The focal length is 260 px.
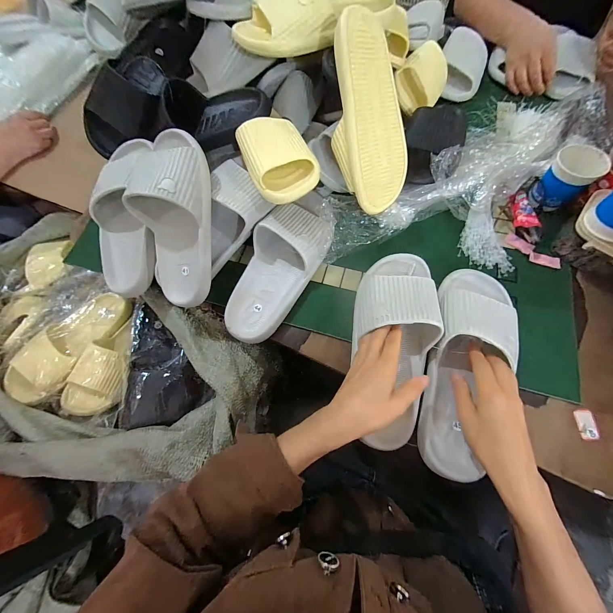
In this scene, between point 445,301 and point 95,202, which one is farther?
point 95,202

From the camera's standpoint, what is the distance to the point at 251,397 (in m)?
0.41

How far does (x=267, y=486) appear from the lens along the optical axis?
0.836 feet

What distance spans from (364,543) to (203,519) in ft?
0.68

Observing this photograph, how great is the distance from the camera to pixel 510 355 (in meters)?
0.32

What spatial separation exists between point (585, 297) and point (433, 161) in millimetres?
328

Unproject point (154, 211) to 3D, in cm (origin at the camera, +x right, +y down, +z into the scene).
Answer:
(-22.3, -14.0, 38.2)

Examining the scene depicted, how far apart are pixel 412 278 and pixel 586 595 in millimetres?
344

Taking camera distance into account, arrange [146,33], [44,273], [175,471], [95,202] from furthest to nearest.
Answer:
[44,273] → [146,33] → [95,202] → [175,471]

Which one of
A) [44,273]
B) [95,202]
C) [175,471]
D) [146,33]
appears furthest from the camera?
[44,273]

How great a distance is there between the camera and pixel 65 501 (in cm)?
50.7

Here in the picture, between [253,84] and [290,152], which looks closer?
[290,152]

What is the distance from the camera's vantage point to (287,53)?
397 millimetres

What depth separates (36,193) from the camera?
66.4 cm

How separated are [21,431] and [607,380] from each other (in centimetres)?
92.0

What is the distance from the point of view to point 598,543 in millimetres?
856

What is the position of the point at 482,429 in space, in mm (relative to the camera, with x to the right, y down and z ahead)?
(189, 132, 278)

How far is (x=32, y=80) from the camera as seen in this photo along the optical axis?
0.66m

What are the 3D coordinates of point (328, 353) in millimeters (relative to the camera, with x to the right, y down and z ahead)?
(34, 73, 405)

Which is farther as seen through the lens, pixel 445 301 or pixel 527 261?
pixel 527 261

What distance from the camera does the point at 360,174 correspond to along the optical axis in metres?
0.39

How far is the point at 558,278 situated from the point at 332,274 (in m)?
0.37

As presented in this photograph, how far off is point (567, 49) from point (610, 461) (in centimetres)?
85.2
